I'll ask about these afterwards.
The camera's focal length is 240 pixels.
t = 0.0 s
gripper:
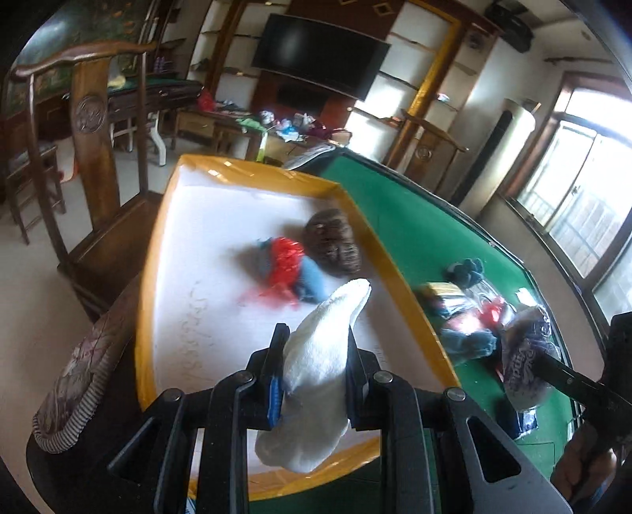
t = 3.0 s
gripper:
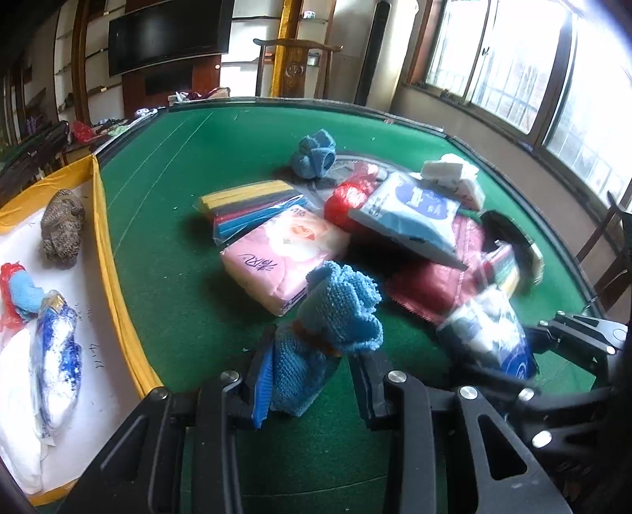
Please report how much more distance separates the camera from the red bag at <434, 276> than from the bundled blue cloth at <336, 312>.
Looks like 75 mm.
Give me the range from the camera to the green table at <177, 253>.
Roughly 171 mm from the viewpoint.
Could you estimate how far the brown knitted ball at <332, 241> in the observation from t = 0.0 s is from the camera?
About 257 mm from the camera.
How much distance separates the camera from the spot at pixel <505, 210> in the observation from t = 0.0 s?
Estimated at 1547 mm.
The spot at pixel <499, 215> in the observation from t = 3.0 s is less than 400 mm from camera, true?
yes
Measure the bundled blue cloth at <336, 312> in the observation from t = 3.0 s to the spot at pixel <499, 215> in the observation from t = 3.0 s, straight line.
That's roughly 263 mm.
